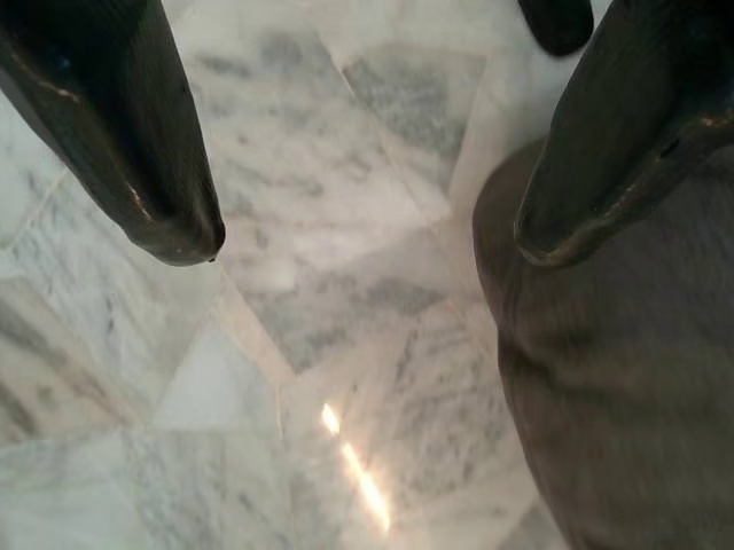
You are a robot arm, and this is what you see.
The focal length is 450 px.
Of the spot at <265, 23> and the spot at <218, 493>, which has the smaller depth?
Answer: I'd say the spot at <265, 23>.
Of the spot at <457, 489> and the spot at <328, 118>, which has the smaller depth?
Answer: I'd say the spot at <328, 118>.
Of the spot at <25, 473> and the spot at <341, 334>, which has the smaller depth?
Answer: I'd say the spot at <341, 334>.
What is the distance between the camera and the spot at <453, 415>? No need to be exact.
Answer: Estimated at 75 cm.
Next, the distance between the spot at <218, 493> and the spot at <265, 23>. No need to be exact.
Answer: approx 82 cm
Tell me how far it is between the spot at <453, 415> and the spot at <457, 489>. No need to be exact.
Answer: That's roughly 16 cm.
